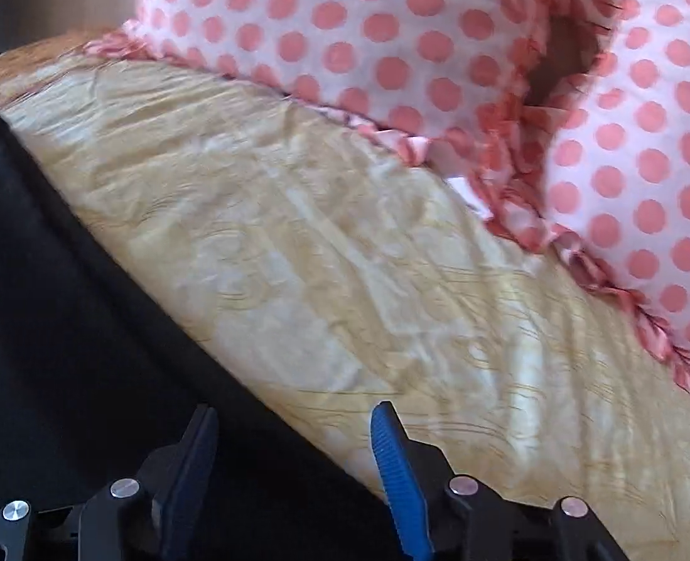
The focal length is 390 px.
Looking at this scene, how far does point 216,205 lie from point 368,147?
139 millimetres

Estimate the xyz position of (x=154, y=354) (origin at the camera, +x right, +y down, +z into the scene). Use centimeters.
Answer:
(-6.4, 2.5, 11.8)

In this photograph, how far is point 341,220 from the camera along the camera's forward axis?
213mm

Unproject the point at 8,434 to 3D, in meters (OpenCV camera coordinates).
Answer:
(-0.105, 0.047, 0.080)

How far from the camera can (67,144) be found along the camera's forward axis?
0.193 m

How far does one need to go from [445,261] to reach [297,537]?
165mm

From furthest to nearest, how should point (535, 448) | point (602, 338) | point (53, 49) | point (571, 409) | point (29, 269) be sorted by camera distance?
point (53, 49) → point (602, 338) → point (571, 409) → point (535, 448) → point (29, 269)

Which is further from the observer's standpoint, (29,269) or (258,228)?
(258,228)

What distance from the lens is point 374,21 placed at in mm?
259

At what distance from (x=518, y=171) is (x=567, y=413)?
20.7 centimetres

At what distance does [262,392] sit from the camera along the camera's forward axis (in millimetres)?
132

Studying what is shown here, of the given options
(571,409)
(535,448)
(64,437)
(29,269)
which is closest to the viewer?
(64,437)

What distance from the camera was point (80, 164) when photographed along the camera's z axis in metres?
0.181

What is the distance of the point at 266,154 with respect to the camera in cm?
23.9

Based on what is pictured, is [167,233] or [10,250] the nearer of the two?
[10,250]

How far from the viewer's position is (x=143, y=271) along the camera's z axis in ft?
0.490

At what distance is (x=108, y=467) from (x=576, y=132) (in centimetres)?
37.3

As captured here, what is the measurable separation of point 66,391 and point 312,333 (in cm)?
9.7

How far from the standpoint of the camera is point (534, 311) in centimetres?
21.2

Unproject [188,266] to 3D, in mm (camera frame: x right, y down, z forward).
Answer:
(-68, -7, 159)

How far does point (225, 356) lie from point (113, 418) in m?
0.049

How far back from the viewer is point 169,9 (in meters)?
0.296

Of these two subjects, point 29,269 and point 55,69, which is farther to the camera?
point 55,69
